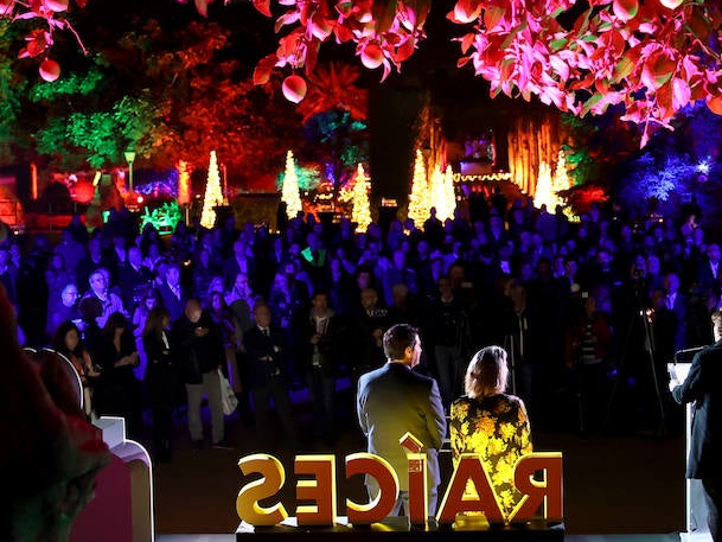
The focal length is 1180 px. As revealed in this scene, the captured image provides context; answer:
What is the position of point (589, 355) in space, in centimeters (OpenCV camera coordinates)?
(233, 86, 1201)

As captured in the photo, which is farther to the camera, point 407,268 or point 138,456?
point 407,268

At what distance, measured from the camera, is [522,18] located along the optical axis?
230 inches

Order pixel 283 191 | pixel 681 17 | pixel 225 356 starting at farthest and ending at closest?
pixel 283 191
pixel 225 356
pixel 681 17

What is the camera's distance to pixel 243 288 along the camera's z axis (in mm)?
13188

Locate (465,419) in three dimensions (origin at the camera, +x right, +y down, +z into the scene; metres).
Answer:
(0.63, 0.88, 7.10)

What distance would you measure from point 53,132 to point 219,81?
470 centimetres

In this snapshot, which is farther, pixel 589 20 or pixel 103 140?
pixel 103 140

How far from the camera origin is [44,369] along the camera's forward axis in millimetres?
3942

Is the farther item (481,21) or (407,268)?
(407,268)

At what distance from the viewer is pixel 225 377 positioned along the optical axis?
42.1 feet

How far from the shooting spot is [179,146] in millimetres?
32550

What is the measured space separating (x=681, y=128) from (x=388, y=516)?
2894 centimetres

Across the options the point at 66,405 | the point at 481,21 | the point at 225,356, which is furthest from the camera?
the point at 225,356

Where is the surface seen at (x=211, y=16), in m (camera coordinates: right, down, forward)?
(-3.92, -6.72, 31.18)

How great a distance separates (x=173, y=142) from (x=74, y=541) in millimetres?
26439

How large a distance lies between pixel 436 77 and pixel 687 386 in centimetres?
2581

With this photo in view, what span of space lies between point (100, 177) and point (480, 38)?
126ft

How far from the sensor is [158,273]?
14473 millimetres

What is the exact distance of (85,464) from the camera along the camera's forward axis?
11.4 feet

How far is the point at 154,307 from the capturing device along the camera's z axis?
12.0m

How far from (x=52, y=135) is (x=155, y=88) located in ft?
10.6

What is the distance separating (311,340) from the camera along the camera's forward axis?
1237 centimetres
